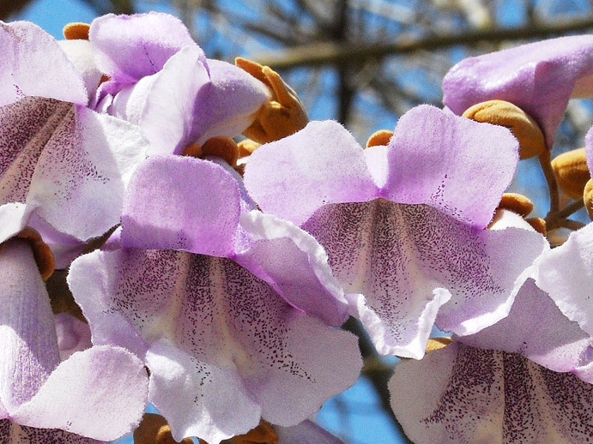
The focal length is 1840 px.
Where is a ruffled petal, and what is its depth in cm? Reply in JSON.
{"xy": [450, 165], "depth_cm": 24.4}
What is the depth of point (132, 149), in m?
0.25
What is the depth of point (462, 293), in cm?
24.7
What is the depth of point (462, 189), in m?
0.24
